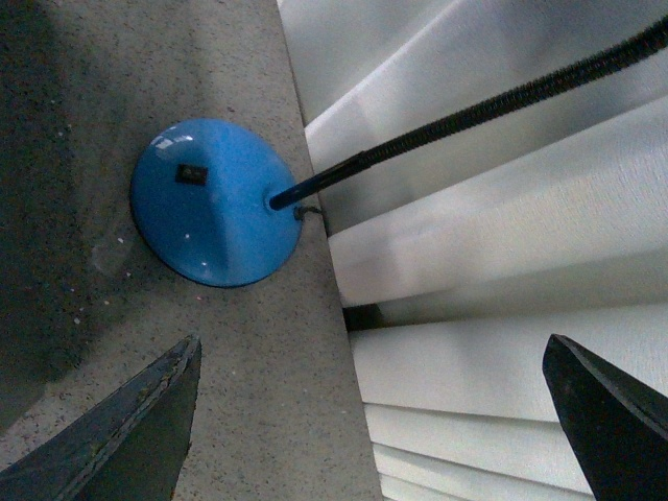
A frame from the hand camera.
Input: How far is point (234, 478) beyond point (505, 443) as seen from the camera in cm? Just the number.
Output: 4.2
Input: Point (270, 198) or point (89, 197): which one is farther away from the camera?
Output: point (270, 198)
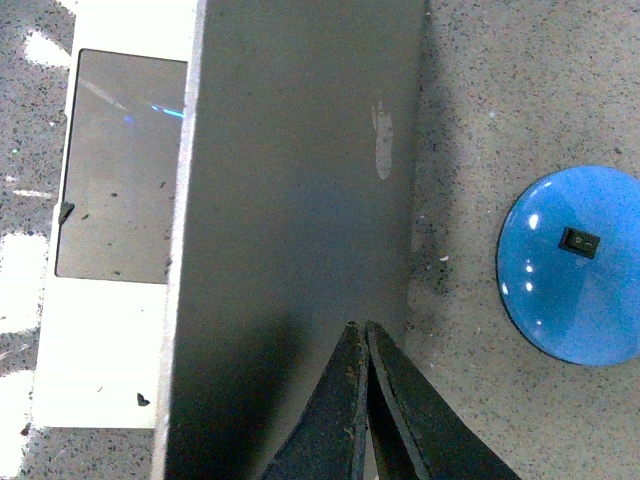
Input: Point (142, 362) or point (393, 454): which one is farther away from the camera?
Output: point (142, 362)
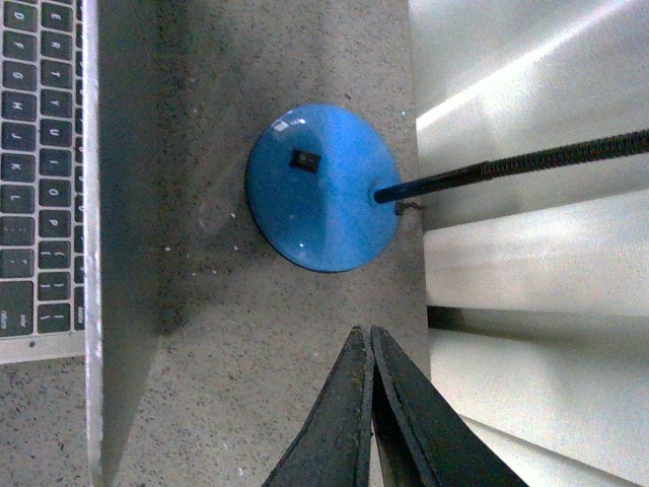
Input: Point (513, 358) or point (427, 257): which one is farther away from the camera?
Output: point (427, 257)
